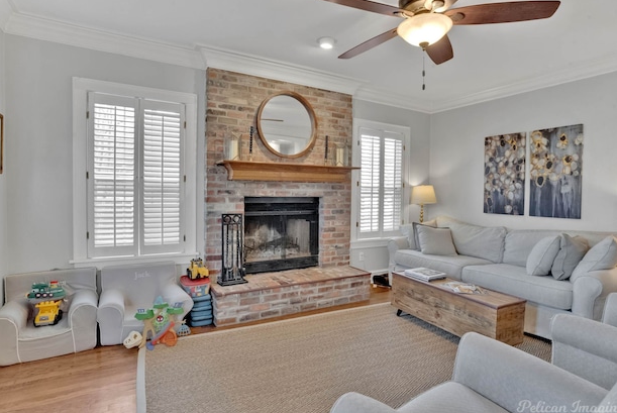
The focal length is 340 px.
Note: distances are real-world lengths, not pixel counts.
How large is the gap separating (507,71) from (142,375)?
467 centimetres

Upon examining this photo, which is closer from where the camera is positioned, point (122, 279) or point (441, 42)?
point (441, 42)

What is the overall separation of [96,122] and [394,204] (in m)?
3.91

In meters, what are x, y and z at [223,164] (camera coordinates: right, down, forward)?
(-0.90, -0.45, 3.64)

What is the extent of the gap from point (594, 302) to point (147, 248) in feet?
13.1

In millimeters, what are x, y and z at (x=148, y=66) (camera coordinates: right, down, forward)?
(-1603, -1410, 3432)

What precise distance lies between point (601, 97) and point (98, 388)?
528 centimetres

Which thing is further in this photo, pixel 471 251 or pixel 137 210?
pixel 471 251

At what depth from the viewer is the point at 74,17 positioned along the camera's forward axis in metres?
2.87

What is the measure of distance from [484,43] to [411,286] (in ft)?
7.98

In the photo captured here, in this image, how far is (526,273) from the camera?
3.46m

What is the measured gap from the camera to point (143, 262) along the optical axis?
3460 millimetres

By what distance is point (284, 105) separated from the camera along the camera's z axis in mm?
4126

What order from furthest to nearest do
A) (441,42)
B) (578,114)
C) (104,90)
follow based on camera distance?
(578,114) → (104,90) → (441,42)

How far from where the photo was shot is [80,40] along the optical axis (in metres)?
3.11

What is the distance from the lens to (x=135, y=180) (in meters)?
3.38

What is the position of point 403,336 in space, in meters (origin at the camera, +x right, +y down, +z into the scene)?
(0.86, 1.18, 3.15)

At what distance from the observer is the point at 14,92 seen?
2.91 meters

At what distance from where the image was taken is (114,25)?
300cm

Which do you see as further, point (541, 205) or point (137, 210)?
point (541, 205)

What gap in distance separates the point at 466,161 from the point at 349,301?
2723 millimetres

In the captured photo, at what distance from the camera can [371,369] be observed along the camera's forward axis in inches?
102

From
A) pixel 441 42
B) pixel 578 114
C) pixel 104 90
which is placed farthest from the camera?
pixel 578 114
